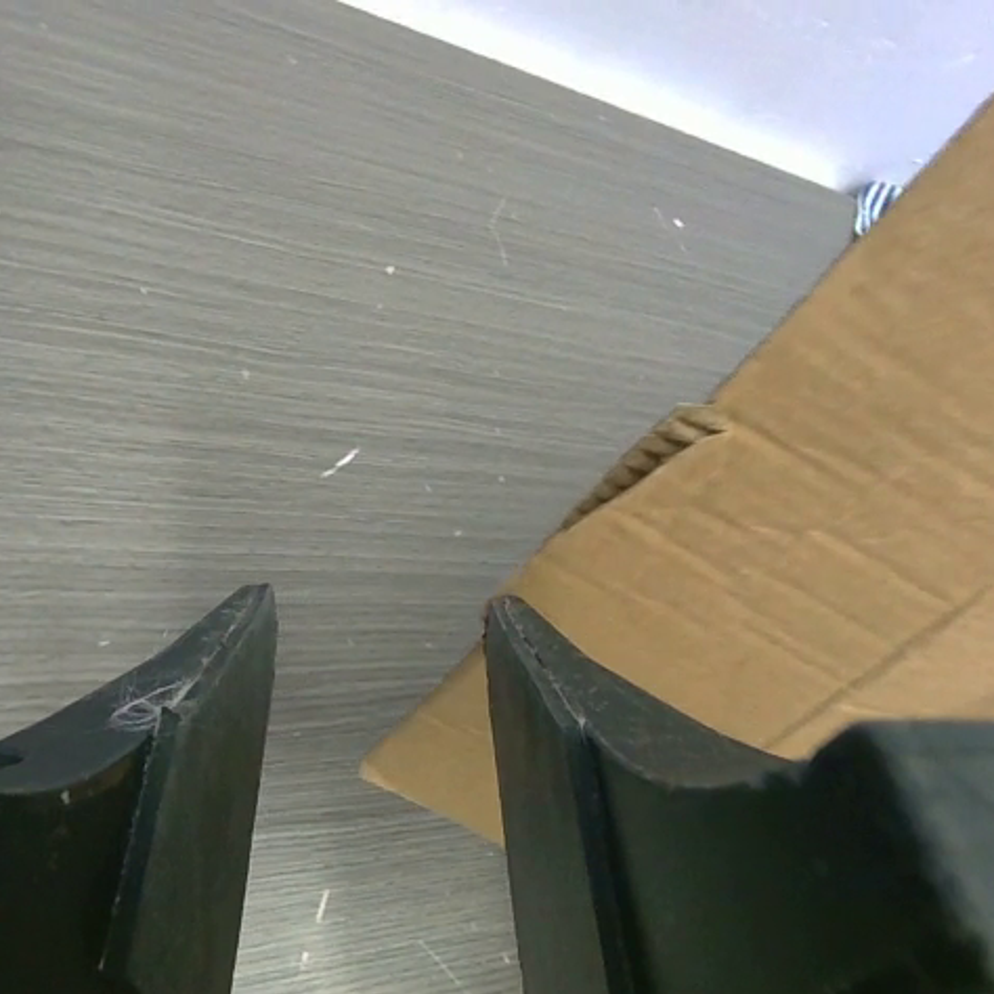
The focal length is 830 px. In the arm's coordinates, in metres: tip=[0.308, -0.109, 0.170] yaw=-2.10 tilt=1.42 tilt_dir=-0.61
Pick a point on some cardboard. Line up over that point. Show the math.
Cardboard: pixel (818, 554)
Going straight down, the gripper lands at: (167, 767)
Offset right in the picture ≈ 0.075 m
Offset up in the picture ≈ 0.009 m
Picture right, in the arm's axes = (cos(yaw), sin(yaw)) = (cos(-2.10), sin(-2.10)) = (-0.505, -0.863)
Picture up, in the arm's axes = (-sin(yaw), cos(yaw)) = (0.863, -0.505)
Move = offset right × picture right + offset up × picture up = 0.075 × (-0.505, -0.863) + 0.009 × (0.863, -0.505) = (-0.030, -0.069) m
New position = tip + move = (0.308, -0.109) + (-0.030, -0.069) = (0.278, -0.178) m
Distance to move = √((-0.030)² + (-0.069)²) = 0.075 m
Lined up already (within 0.02 m)? 0.075 ≥ 0.02, so no
